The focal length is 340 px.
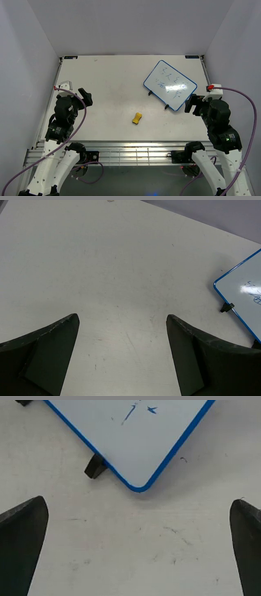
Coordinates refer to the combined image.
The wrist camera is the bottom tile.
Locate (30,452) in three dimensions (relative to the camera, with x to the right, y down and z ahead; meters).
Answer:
(-0.130, -0.060, 0.451)

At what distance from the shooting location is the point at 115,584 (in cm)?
39.9

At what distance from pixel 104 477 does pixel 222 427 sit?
0.527 feet

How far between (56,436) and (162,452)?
162 mm

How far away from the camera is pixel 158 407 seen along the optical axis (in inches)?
13.77

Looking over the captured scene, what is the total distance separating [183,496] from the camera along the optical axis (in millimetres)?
410

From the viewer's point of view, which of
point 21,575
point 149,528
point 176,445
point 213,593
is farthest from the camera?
point 149,528

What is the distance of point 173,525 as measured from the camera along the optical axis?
1.327 feet

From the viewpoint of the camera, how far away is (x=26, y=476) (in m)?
0.443

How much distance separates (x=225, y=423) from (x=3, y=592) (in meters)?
0.369

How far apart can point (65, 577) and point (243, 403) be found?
0.307 m

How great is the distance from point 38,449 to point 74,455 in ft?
0.159

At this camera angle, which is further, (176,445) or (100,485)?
(100,485)

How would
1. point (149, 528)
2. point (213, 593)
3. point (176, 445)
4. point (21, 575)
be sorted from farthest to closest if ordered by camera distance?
point (149, 528) > point (213, 593) > point (176, 445) > point (21, 575)

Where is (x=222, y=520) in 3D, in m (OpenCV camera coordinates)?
(0.107, 0.026, 0.398)

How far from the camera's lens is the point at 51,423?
45.6 cm

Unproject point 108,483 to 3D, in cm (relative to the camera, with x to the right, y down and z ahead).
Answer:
(-2.7, -1.8, 42.7)

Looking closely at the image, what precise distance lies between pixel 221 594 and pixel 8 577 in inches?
12.10

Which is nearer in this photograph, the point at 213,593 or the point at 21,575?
the point at 21,575

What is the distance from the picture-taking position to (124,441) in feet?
1.264

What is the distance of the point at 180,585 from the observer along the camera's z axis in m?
0.389

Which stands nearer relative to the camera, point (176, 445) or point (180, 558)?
point (176, 445)

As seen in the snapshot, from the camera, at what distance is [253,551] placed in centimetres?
12.0
